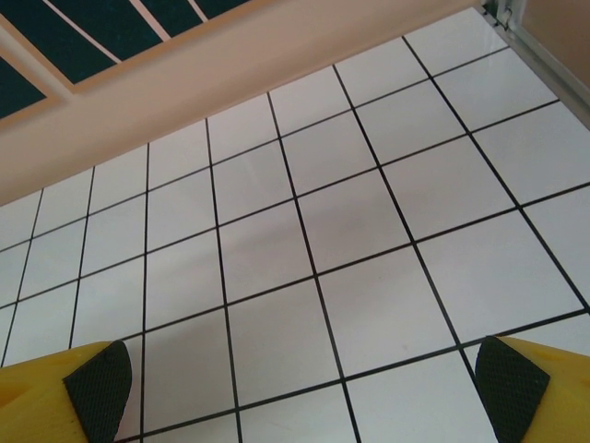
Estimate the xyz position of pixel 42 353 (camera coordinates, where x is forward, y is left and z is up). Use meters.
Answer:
(0.425, 0.297, -0.151)

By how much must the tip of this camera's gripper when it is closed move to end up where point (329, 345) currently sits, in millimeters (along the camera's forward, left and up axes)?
(234, -29, -74)

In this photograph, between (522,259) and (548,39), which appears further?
(548,39)

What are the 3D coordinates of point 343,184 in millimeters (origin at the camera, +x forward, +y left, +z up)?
(407, -54, 46)

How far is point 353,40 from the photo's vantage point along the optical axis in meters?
0.51

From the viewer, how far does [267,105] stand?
512 mm

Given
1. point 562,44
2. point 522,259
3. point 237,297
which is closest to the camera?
point 522,259

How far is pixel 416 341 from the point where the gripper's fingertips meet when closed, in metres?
0.24

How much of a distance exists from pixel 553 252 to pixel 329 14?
38.6cm

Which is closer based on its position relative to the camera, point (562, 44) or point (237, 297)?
point (237, 297)

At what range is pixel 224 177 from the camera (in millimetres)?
469

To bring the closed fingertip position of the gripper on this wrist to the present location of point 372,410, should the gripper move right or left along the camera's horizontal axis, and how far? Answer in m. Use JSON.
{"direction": "right", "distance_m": 0.061}

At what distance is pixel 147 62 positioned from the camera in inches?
18.84

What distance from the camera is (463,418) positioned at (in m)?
0.27

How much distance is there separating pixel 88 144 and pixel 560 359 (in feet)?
2.08

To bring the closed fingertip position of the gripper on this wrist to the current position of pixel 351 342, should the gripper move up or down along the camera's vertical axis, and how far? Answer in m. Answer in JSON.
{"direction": "down", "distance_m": 0.070}

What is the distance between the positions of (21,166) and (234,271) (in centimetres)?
42.8

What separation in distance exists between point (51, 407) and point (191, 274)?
0.35 m

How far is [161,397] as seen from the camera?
35.2cm

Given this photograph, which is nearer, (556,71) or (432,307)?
(432,307)

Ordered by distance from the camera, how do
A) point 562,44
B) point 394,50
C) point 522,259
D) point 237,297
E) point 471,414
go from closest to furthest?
point 471,414 → point 522,259 → point 237,297 → point 562,44 → point 394,50

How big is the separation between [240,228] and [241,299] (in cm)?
8.6

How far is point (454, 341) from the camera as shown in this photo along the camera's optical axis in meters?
0.30

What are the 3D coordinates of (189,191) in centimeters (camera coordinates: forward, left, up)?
(47.7, 13.8, 4.4)

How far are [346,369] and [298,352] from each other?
4.6 centimetres

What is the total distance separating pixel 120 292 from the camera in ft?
1.42

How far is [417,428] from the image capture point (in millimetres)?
276
